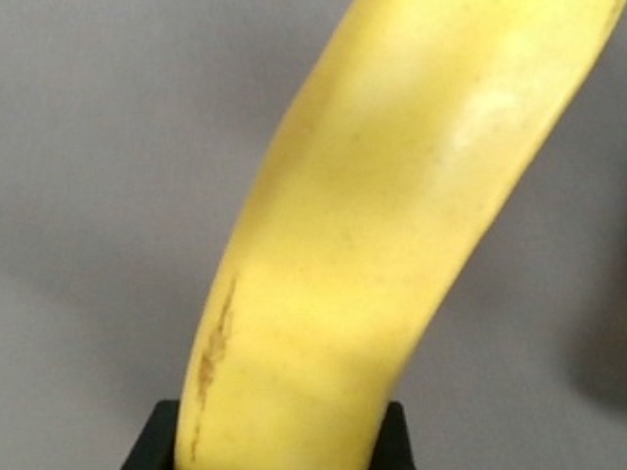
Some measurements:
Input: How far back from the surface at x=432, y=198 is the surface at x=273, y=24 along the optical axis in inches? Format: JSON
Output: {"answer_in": 3.2}
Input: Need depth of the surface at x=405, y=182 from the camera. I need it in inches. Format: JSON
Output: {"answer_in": 4.1}
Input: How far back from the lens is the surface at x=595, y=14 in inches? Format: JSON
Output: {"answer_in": 3.9}
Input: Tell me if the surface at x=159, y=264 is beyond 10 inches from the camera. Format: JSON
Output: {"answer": false}
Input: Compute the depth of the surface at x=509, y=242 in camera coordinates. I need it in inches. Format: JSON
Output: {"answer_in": 7.9}
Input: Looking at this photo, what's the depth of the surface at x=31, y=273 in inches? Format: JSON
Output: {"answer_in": 8.6}
